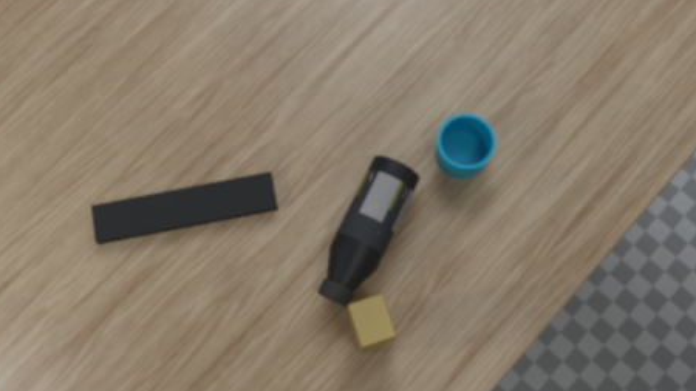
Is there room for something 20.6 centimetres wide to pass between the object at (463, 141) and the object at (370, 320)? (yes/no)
No
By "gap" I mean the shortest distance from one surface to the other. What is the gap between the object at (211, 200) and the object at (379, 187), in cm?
6.1 centimetres
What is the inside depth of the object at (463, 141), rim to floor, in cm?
3.5 centimetres
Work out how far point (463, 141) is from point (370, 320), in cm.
21.3 centimetres
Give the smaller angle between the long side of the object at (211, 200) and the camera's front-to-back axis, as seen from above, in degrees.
81°
